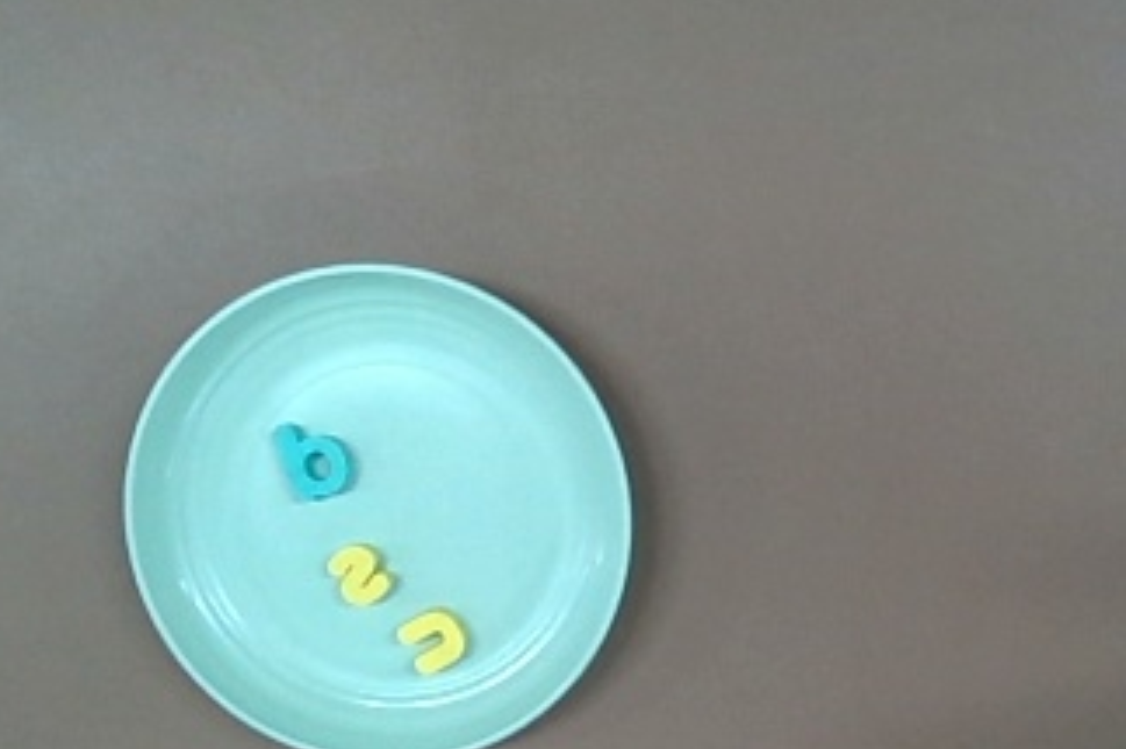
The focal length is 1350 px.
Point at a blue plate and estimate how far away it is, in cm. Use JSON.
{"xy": [489, 496], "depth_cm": 54.3}
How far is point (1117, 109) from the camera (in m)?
0.520
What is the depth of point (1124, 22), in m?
0.514
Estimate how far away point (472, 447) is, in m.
0.539
